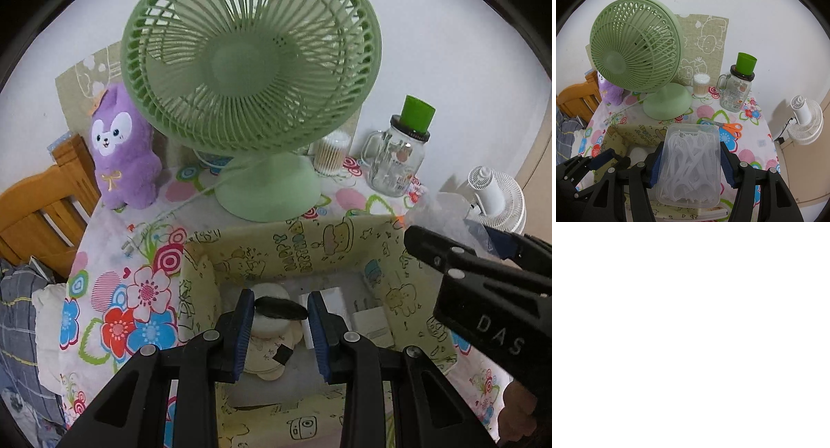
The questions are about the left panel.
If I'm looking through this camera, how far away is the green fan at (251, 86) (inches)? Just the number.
5
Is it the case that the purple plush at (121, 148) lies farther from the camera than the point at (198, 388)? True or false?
true
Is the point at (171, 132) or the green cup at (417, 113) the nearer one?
point at (171, 132)
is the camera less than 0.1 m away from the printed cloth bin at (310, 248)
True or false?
false
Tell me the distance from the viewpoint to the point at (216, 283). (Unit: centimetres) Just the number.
20
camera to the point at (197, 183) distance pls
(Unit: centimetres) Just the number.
34
